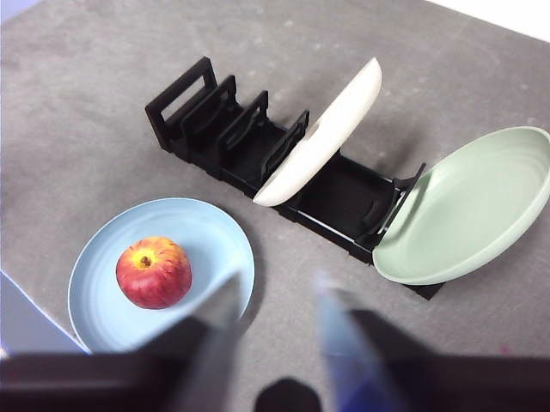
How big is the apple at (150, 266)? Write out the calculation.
Real span ≈ 7.4 cm
Opposite edges: (138, 241), (170, 306)
Apparent span = sqrt((170 - 138)^2 + (306 - 241)^2) = 72 px
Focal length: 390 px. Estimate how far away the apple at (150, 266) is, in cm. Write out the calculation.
Distance from the camera = focal length * real span / apparent span = 390 * 7.4 / 72 = 40.1 cm
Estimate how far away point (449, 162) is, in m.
0.455
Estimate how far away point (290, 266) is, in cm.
45.4
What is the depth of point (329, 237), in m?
0.464
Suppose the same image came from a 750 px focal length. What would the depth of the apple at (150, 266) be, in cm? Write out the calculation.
Distance from the camera = focal length * real span / apparent span = 750 * 7.4 / 72 = 77.1 cm
